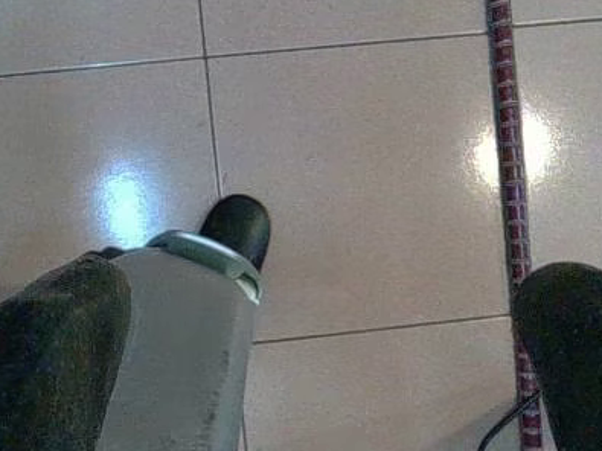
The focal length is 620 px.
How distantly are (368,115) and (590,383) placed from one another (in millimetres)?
580

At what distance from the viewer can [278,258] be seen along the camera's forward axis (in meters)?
0.644

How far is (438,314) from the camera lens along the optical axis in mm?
660

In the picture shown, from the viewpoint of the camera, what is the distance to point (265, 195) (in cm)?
63.9

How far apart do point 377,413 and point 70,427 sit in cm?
62.2

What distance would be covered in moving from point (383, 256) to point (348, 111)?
155 mm

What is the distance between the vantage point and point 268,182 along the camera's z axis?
639 mm

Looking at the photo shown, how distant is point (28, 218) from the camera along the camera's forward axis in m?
0.614

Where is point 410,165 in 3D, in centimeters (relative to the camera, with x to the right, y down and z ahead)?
(11.4, -6.2, 65.0)

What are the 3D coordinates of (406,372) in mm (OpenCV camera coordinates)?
(112, 158, 659)

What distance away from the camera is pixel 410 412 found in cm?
66.2

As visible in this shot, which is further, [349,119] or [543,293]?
[349,119]

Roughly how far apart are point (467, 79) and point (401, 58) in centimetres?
7.2

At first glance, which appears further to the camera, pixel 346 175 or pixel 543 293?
pixel 346 175

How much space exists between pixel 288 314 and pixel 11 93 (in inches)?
14.27

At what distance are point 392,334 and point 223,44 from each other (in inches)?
13.77

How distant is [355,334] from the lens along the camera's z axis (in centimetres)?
65.4

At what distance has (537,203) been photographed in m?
0.670

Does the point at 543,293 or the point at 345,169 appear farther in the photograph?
the point at 345,169

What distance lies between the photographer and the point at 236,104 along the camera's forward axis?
0.632 meters

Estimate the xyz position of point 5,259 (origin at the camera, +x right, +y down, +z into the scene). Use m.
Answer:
(-0.304, 0.035, 0.613)
